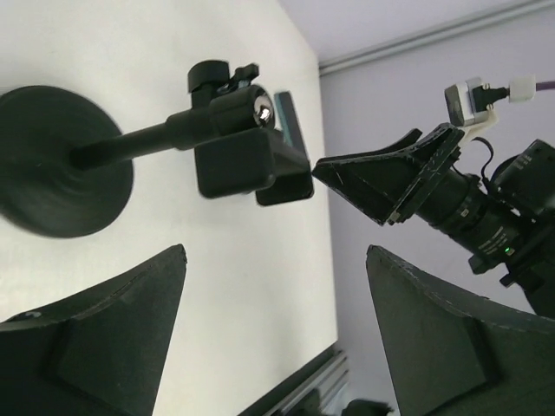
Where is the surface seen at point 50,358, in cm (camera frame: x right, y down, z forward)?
(-4.2, 2.7, 6.2)

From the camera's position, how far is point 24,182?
21.9cm

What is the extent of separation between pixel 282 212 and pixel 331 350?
1.250 feet

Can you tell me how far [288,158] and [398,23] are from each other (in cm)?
76.9

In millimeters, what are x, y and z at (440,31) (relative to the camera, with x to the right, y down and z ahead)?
(373, -420, 776)

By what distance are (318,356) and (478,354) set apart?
67.4 centimetres

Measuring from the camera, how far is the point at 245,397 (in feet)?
1.431

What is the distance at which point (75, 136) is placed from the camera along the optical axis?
0.250 metres

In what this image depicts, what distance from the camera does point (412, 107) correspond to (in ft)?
2.642

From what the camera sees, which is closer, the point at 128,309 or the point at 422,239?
the point at 128,309

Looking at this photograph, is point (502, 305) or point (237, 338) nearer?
point (502, 305)

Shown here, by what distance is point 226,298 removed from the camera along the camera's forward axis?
1.378 feet

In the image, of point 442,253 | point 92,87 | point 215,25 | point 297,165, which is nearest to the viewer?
point 297,165

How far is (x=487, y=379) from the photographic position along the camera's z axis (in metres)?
0.063

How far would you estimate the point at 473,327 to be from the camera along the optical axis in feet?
0.222

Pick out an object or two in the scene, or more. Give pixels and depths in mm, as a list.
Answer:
- clamp holder (247, 152): 139 mm

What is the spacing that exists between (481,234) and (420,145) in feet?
0.377

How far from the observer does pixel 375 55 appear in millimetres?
841
